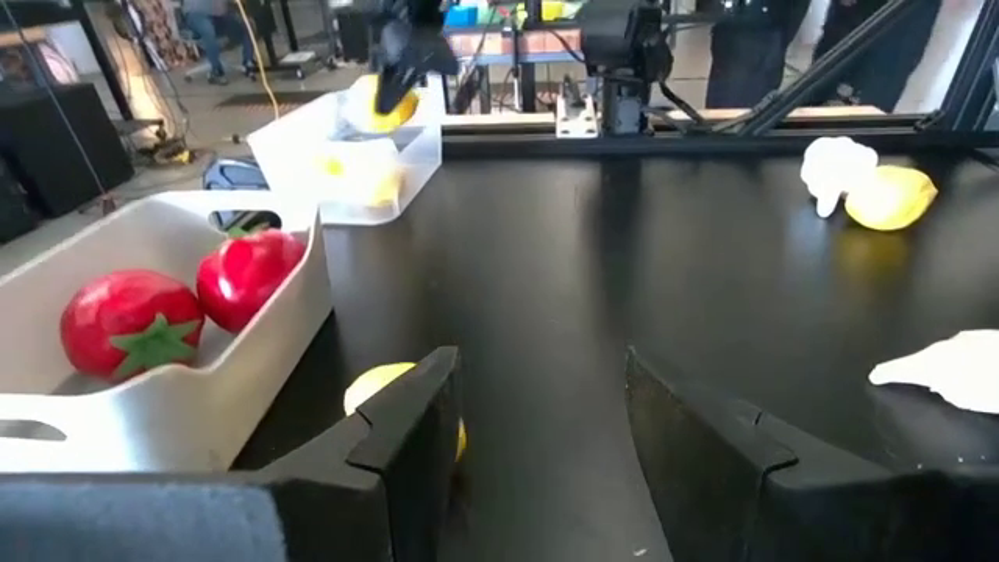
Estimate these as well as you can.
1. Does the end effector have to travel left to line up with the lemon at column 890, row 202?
no
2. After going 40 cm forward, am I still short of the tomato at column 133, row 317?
no
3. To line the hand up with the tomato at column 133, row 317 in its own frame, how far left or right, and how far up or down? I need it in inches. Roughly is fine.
left: 8 in and down: 2 in
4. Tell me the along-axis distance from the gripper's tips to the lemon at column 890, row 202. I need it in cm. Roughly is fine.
30 cm
